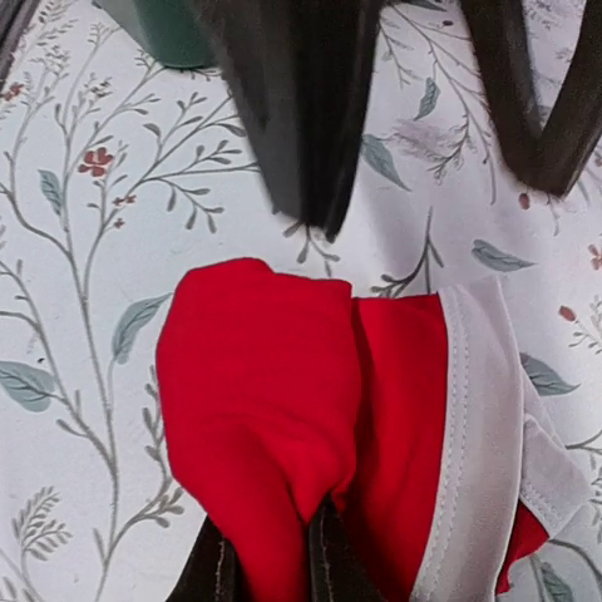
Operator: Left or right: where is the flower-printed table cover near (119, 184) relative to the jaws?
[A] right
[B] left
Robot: [B]
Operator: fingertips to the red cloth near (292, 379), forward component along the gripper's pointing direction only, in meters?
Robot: 0.010 meters.
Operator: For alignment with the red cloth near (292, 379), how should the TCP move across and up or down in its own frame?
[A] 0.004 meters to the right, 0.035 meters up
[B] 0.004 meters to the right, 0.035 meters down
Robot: [A]
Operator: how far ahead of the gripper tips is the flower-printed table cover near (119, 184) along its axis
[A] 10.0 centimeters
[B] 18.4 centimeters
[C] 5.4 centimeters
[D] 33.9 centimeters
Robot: [A]
